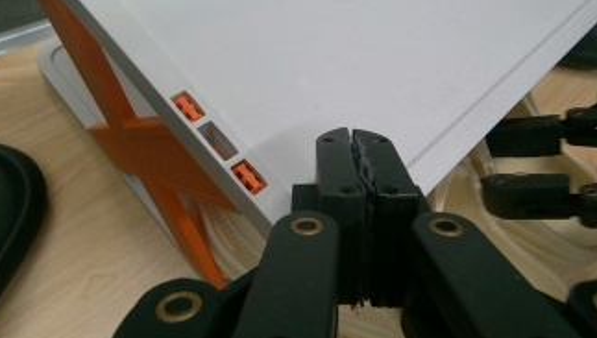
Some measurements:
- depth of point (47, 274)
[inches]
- About 9.5 in.
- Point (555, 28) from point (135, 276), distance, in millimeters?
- They're about 258 mm apart.
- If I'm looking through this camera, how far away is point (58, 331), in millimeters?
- It's roughly 229 mm from the lens.
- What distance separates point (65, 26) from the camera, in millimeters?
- Estimated at 153 mm.
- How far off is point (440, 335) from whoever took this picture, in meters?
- Point (440, 335) sits about 0.072 m away.
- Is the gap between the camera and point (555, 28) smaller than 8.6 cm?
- No
